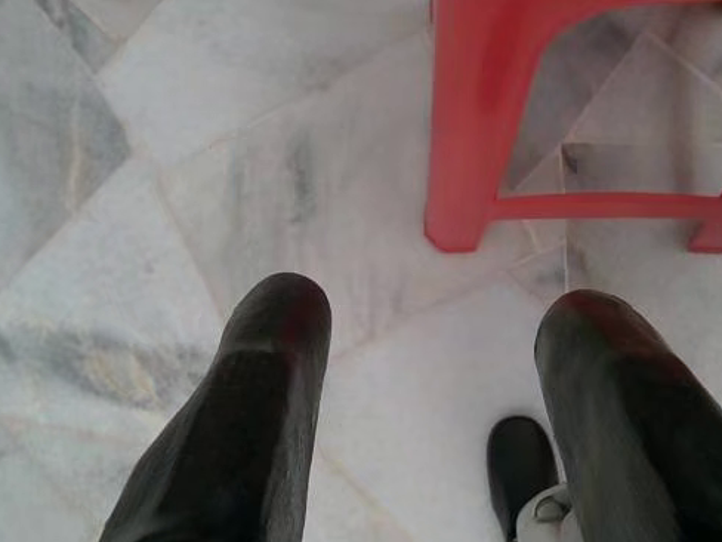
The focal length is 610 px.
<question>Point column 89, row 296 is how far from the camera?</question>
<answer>0.756 meters.</answer>
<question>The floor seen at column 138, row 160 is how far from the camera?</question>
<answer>0.783 meters.</answer>
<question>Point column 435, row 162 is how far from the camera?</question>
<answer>0.493 meters.</answer>
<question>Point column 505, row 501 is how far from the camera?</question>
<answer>0.590 meters.</answer>
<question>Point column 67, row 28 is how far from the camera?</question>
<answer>0.854 meters.</answer>
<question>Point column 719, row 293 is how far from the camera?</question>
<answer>0.625 meters.</answer>
